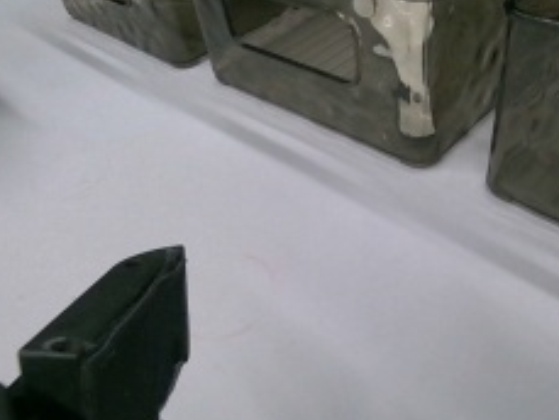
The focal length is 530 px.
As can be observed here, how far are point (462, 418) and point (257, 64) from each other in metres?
0.192

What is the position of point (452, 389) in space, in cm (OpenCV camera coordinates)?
(5.2, 5.4, 15.4)

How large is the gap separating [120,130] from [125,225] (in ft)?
0.251

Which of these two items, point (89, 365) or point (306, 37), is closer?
point (89, 365)

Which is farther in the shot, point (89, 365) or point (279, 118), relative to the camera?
point (279, 118)

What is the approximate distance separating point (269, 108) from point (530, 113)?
14.0 centimetres

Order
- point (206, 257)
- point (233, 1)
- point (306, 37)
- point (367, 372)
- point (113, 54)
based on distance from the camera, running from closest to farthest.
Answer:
point (367, 372) < point (206, 257) < point (233, 1) < point (306, 37) < point (113, 54)

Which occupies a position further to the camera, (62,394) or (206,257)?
(206,257)

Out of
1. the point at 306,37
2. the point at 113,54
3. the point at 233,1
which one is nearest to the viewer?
the point at 233,1

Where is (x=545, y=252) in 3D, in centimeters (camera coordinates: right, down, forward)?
(9.7, 1.5, 18.4)

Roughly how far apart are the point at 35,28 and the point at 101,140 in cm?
18.0

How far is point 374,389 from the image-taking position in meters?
0.159

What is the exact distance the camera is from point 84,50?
14.66 inches

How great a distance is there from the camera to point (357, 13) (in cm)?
20.1

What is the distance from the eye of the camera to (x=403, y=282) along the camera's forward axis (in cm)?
18.6

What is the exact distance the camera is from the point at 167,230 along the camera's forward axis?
229mm

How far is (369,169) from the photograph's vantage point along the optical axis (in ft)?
0.764

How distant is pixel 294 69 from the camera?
9.83 inches

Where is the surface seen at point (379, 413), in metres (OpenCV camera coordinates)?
(0.030, 0.061, 0.153)

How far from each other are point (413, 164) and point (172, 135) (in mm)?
125

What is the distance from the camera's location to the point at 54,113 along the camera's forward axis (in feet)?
1.038

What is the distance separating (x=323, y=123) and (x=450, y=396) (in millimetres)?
147

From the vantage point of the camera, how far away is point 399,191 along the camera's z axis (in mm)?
220
